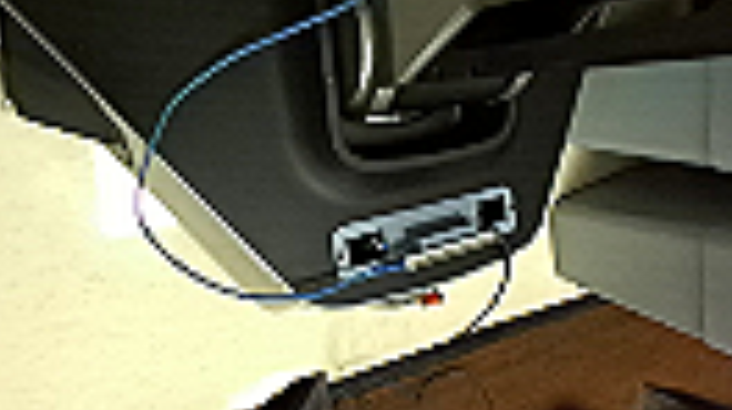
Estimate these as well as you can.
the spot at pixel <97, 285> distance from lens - 28.4 inches
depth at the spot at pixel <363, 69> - 15.3 inches
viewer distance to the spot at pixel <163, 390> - 30.8 inches
